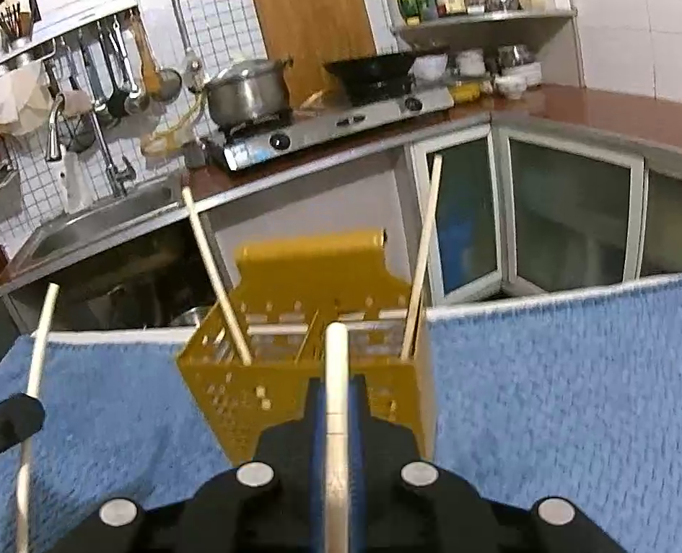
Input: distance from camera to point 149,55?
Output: Its depth is about 126.5 centimetres.
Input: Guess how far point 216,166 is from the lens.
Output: The camera is 135.3 centimetres from point 216,166.
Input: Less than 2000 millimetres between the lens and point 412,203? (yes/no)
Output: yes
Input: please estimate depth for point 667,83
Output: 110.2 centimetres.
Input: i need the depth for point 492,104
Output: It's 132.2 centimetres away.
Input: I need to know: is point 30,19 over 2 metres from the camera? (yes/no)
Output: no
